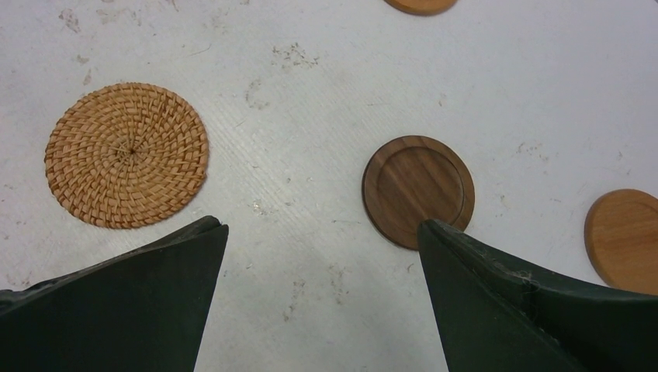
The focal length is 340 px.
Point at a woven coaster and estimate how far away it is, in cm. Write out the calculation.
Position in the image: (126, 150)
Edges: (46, 155), (208, 155)
Size in pixels = 208 - 46 = 162 px
Real size: about 10.8 cm
Distance = focal length * real size / size in pixels = 340 * 10.8 / 162 = 22.7 cm
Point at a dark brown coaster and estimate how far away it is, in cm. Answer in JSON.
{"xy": [419, 189], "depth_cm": 25.8}
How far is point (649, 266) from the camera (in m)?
0.271
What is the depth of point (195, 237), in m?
0.118
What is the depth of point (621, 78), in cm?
31.6
